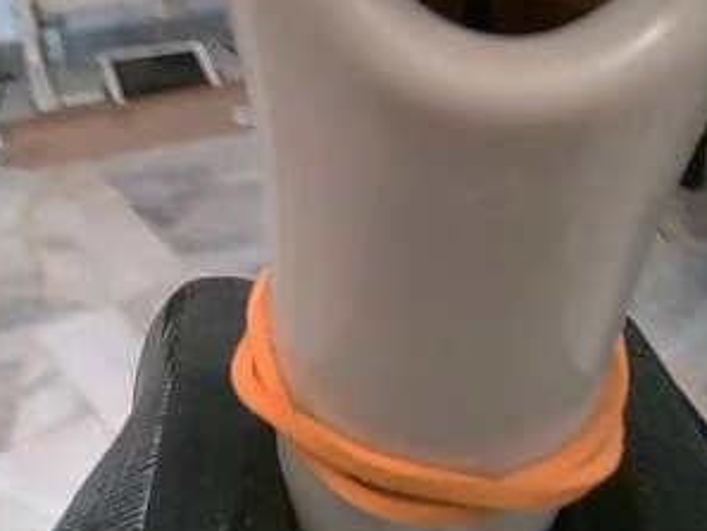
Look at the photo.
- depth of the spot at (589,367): 6.1 cm
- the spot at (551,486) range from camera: 6.2 cm
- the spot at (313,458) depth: 6.2 cm
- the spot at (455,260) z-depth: 6.5 cm
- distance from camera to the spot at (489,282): 6.5 cm
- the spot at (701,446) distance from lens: 7.6 cm
